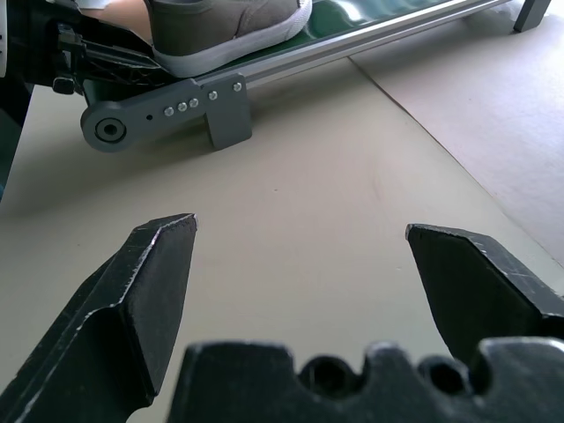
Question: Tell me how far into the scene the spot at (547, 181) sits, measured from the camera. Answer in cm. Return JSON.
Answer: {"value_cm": 28.9}

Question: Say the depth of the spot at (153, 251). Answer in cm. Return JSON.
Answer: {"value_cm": 7.2}

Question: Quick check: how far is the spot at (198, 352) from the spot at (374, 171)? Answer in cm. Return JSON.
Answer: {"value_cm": 28.4}

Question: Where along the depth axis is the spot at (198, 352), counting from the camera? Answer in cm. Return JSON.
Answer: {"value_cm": 5.0}

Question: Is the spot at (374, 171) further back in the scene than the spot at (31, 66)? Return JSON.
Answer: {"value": true}

